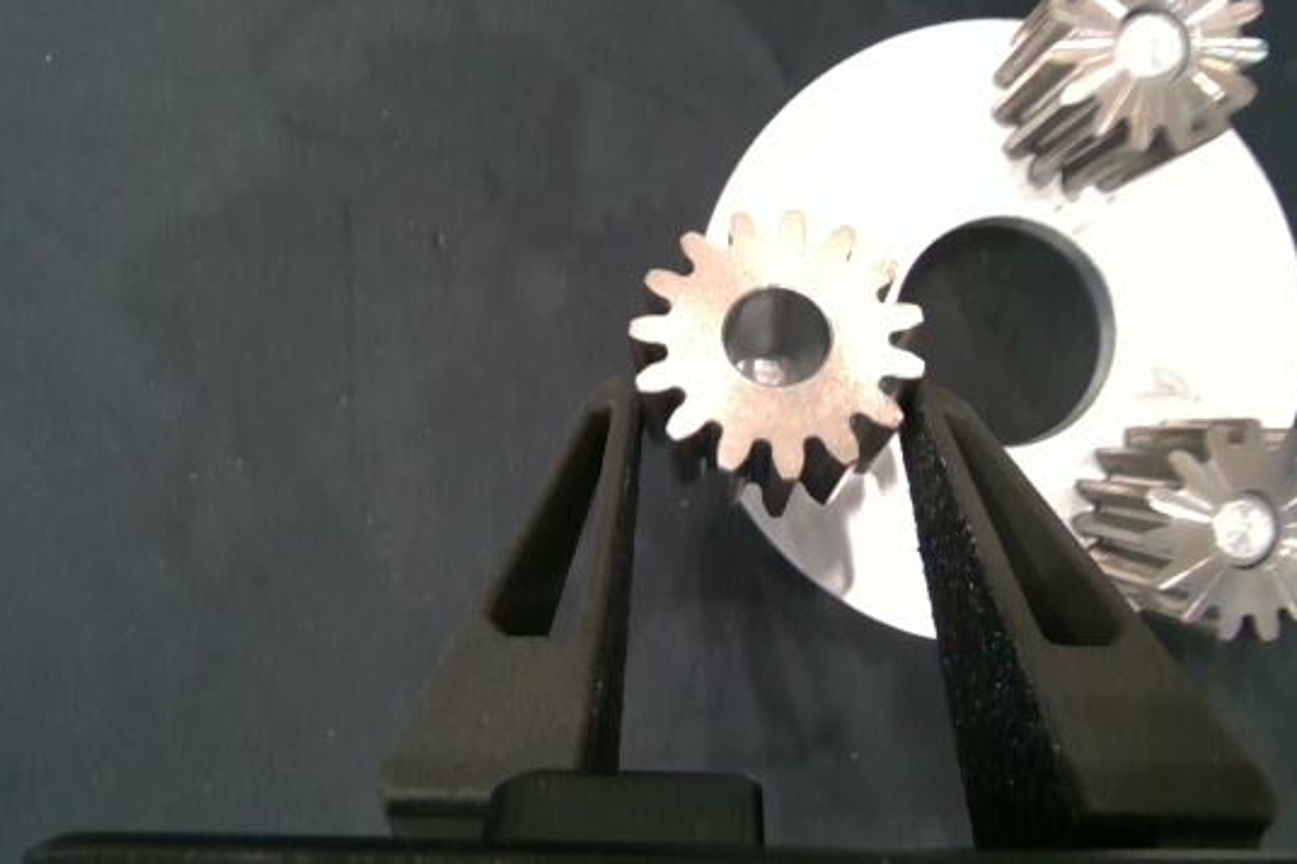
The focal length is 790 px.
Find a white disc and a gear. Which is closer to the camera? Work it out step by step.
White disc: pixel (879, 158), depth: about 17.3 cm
Gear: pixel (1218, 538), depth: about 14.9 cm
Depths: 14.9 < 17.3
Answer: gear
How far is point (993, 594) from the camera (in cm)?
8.3
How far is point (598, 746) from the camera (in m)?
0.07
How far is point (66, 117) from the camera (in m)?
0.17
